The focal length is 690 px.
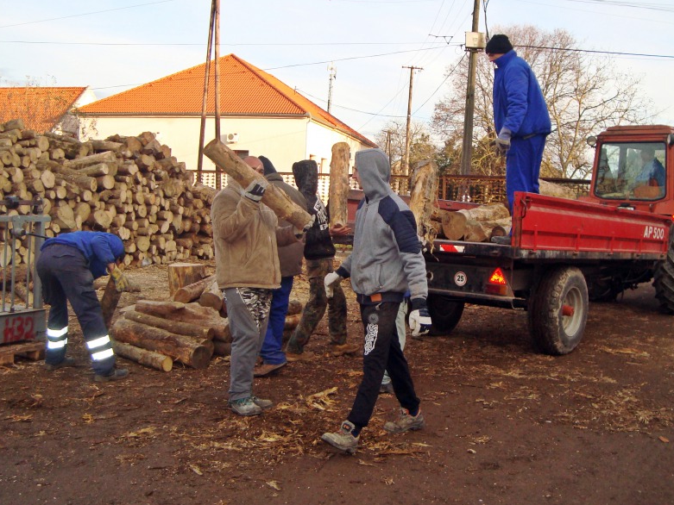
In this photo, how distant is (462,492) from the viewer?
3.77 metres

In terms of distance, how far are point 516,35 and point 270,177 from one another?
132 ft

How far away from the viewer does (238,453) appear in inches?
166

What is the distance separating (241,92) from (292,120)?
14.5ft

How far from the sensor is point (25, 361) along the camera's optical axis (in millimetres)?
6273

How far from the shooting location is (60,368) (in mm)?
6120

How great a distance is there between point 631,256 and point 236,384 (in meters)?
5.33

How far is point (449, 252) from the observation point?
6.57m

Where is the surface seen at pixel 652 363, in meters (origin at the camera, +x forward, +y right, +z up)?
(7.08, 3.23, -1.13)

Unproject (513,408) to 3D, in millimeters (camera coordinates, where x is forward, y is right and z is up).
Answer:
(5348, 1367, -1204)

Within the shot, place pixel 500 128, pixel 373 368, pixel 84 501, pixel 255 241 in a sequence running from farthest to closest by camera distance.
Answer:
pixel 500 128, pixel 255 241, pixel 373 368, pixel 84 501

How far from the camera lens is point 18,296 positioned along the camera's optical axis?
868cm

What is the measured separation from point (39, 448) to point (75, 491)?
757 mm

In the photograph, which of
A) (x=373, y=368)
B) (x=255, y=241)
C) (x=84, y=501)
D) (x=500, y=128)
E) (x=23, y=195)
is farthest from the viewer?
(x=23, y=195)

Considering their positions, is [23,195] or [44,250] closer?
[44,250]

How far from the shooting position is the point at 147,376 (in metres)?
5.96

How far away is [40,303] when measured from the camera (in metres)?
6.46

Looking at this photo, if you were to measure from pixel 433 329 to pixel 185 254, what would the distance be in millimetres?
7526

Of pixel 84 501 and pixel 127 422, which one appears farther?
pixel 127 422

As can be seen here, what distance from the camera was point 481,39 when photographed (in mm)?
22973

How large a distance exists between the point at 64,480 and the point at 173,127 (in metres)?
34.8

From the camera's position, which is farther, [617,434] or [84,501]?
[617,434]

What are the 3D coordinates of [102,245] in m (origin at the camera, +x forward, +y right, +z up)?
(5.90, -2.00, 0.06)
